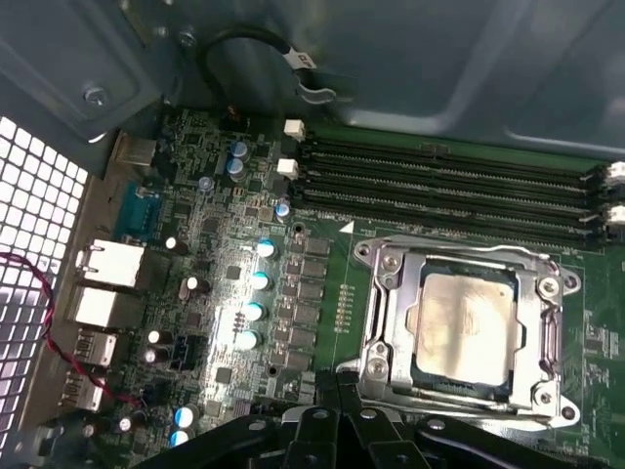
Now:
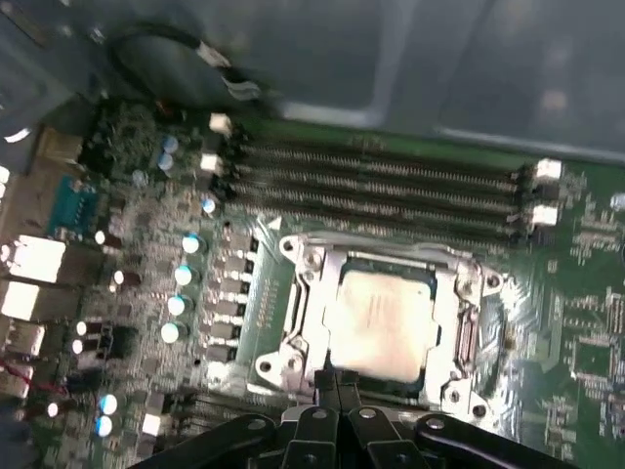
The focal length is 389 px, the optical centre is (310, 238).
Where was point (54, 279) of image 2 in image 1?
[133, 283]
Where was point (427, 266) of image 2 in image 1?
[506, 267]
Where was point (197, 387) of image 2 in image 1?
[274, 397]
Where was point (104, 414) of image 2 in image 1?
[178, 428]
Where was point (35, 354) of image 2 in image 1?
[106, 364]
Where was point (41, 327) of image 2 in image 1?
[111, 336]
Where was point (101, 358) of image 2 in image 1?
[175, 367]
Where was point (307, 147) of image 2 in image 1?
[376, 152]
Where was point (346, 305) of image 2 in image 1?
[428, 308]
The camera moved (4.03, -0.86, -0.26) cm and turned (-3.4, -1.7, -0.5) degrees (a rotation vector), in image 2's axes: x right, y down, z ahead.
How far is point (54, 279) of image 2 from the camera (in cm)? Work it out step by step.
In image 1: (133, 283)
Lens distortion: small
Without the rotation = (133, 283) rotated by (3.4, 1.7, 0.5) degrees = (147, 258)
Disparity in x = 147 − 54 = 93 px
Pixels from centre = 147 − 310 = -163 px
Depth = (focal length × move right − pixels from centre × move ahead) ÷ disparity = (389 × 4.03 − (-163) × (-0.26)) ÷ 93 = (1567.67 − 42.38) ÷ 93 = 1525.29 ÷ 93 = 16.4 cm
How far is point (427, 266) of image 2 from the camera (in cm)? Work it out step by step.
In image 1: (506, 267)
Lens distortion: small
Without the rotation = (506, 267) rotated by (3.4, 1.7, 0.5) degrees = (520, 246)
Disparity in x = 520 − 427 = 93 px
Pixels from centre = 520 − 310 = 210 px
Depth = (focal length × move right − pixels from centre × move ahead) ÷ disparity = (389 × 4.03 − 210 × (-0.26)) ÷ 93 = (1567.67 − (-54.6)) ÷ 93 = 1622.27 ÷ 93 = 17.4 cm
